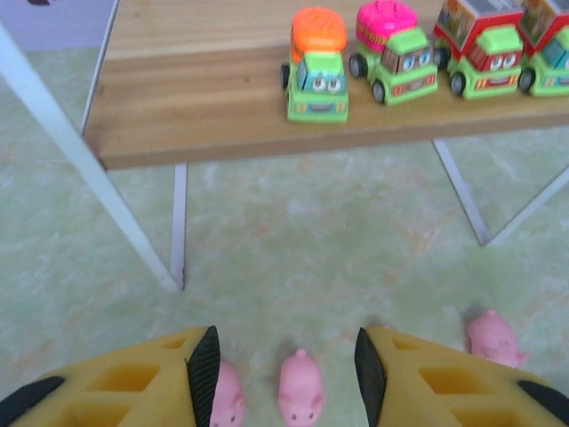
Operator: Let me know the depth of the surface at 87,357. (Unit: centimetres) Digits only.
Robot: 26.7
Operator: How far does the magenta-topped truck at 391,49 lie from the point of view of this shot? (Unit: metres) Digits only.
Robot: 0.166
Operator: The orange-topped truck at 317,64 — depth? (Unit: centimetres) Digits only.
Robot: 15.9
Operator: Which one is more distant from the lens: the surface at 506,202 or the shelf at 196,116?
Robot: surface at 506,202
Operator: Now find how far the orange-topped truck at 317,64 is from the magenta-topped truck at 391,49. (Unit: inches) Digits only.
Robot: 1.5
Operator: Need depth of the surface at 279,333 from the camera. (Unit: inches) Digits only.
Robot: 10.9
